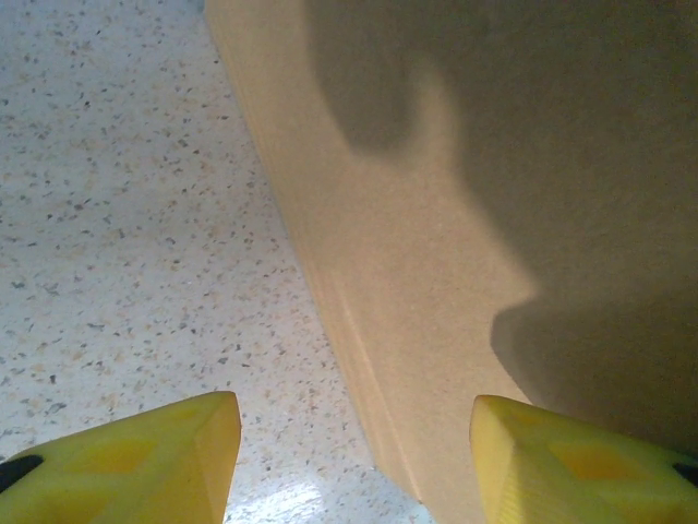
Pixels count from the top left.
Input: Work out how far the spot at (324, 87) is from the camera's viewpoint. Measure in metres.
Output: 0.137
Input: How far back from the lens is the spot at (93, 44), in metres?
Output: 0.203
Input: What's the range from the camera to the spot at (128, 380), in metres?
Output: 0.192
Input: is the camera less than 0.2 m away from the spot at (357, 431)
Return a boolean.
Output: False
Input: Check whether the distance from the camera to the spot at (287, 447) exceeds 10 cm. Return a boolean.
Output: True
